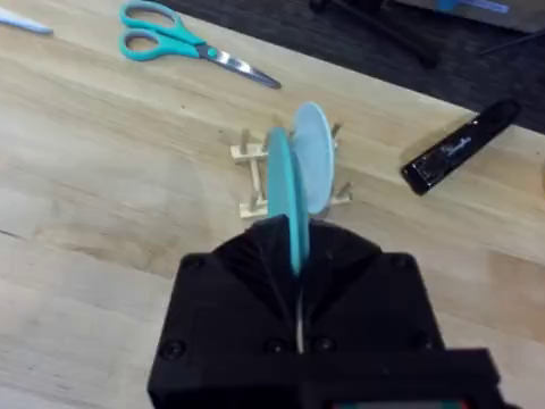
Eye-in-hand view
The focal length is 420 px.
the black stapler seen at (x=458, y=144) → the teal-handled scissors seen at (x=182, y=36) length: 34.8 cm.
